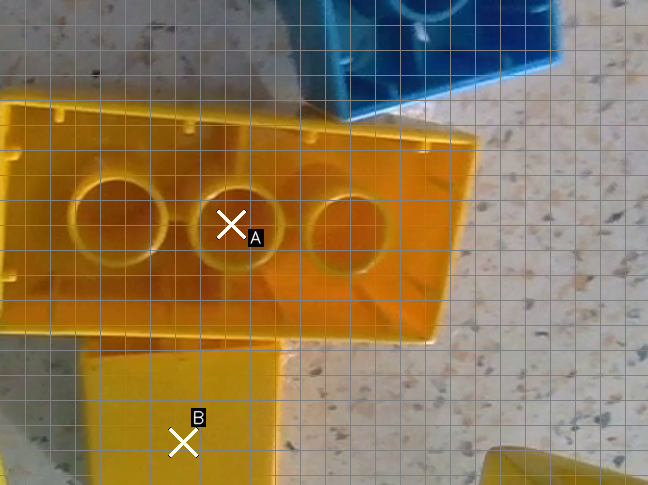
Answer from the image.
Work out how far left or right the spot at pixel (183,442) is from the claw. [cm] 0.9 to the left
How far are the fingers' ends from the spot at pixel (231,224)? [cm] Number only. 3.5
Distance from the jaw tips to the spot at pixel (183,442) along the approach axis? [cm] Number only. 1.4
